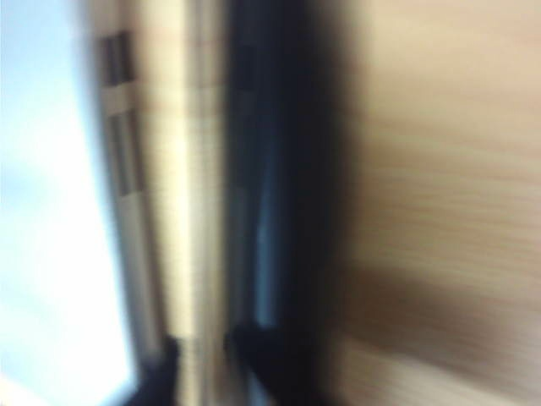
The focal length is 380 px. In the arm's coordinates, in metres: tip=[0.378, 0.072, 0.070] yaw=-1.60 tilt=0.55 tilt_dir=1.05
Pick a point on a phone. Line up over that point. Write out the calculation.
Phone: at (284, 194)
Going straight down, the gripper lands at: (294, 295)
Error right in the picture ~ -0.004 m
Error up in the picture ~ 0.032 m
Picture right, in the arm's axes = (cos(yaw), sin(yaw)) = (cos(-1.60), sin(-1.60)) = (-0.029, -1.000)
Picture up, in the arm's axes = (-sin(yaw), cos(yaw)) = (1.000, -0.029)
Move = error right * picture right + error up * picture up = -0.004 * (-0.029, -1.000) + 0.032 * (1.000, -0.029) = (0.032, 0.003) m
Goal = tip + move = (0.378, 0.072) + (0.032, 0.003) = (0.410, 0.075) m
Length of the move = sqrt(0.032**2 + 0.003**2) = 0.032 m
Lined up before moving (within 0.02 m)? 0.032 >= 0.02, so no
